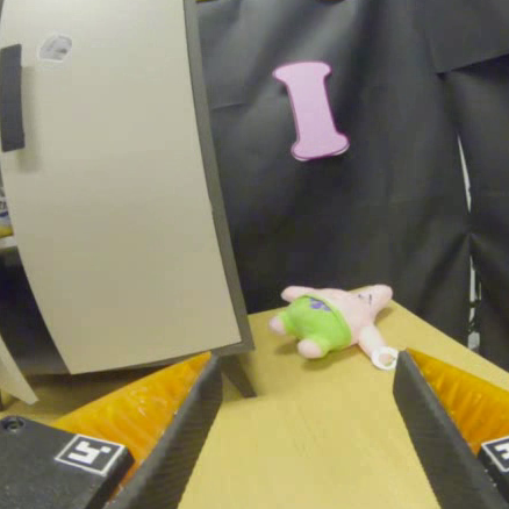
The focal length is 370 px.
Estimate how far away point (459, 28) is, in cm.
86.1
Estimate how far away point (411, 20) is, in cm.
98.8
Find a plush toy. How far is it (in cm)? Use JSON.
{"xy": [328, 317], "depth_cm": 65.0}
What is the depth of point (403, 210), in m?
1.061
